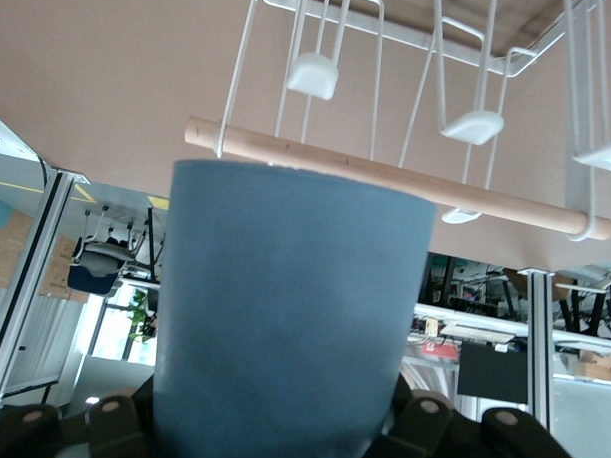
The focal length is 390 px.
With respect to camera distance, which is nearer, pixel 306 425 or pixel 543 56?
pixel 306 425

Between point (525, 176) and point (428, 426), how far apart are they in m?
0.530

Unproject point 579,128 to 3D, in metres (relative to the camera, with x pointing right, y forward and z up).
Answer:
(0.150, 0.210, 0.055)

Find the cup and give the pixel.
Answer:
(287, 326)

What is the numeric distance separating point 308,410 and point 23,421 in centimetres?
7.4

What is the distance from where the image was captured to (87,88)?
492 millimetres

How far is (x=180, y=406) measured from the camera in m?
0.095

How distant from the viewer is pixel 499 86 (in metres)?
0.372

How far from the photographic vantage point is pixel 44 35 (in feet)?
1.334

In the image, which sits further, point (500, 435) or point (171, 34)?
point (171, 34)

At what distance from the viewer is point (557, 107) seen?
38.8 cm

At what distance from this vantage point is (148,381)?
12.4 centimetres

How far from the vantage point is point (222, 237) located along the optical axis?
0.086 m

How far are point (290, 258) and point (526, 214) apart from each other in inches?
7.38

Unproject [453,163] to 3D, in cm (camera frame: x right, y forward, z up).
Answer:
(20.4, 53.2, 9.0)

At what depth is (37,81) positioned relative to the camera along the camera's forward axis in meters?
0.496

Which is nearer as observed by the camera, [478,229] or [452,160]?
[452,160]
